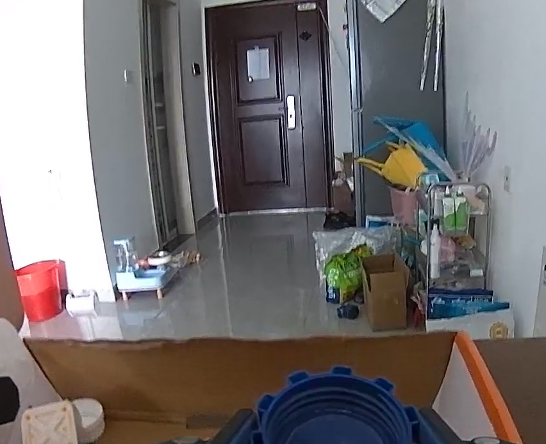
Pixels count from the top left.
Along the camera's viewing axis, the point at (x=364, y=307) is 2.3m out.
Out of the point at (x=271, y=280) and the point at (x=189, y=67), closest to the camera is the point at (x=271, y=280).
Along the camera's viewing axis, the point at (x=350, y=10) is 2.7m out.
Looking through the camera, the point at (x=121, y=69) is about 3.0m away.
